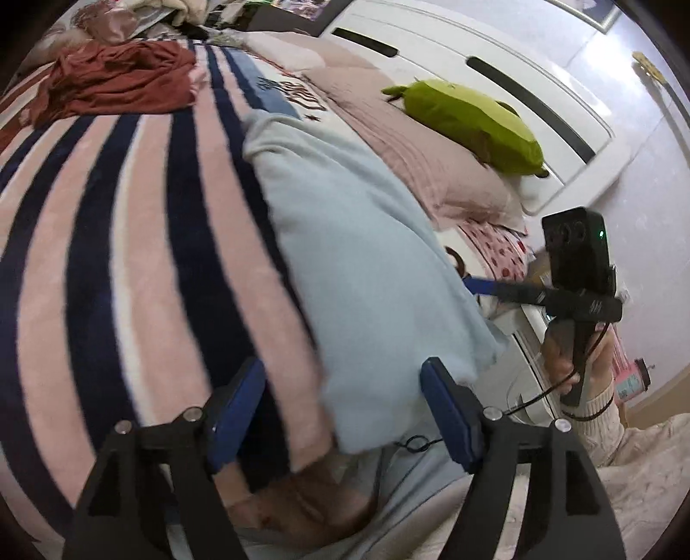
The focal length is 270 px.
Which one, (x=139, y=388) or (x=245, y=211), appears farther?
(x=245, y=211)

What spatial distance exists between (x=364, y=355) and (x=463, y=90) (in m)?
0.627

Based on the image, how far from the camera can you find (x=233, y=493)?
0.310ft

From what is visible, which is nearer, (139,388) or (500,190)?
(139,388)

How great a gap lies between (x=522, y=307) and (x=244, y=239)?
528 mm

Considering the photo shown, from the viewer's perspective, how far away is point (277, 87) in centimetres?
46.3

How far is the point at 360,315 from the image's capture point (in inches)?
5.70

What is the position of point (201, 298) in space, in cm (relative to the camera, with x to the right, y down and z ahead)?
(-7.9, 0.4, 13.1)

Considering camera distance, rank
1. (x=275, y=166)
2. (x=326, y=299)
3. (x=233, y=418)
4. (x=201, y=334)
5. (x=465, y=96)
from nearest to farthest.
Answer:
(x=233, y=418) < (x=201, y=334) < (x=326, y=299) < (x=275, y=166) < (x=465, y=96)

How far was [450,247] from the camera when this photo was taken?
344 millimetres

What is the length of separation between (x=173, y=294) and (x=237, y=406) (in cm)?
7.6

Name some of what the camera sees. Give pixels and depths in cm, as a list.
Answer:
- striped blanket (130, 259): 11.6 cm
- light blue garment (367, 259): 16.0 cm

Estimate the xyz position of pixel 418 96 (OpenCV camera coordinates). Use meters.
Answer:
(0.170, -0.446, 0.469)

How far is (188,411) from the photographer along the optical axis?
0.073m

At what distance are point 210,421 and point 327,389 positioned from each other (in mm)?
73

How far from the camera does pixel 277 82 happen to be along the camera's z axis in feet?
1.652

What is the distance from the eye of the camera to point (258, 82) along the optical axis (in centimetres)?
44.1

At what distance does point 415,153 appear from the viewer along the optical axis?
1.286 ft
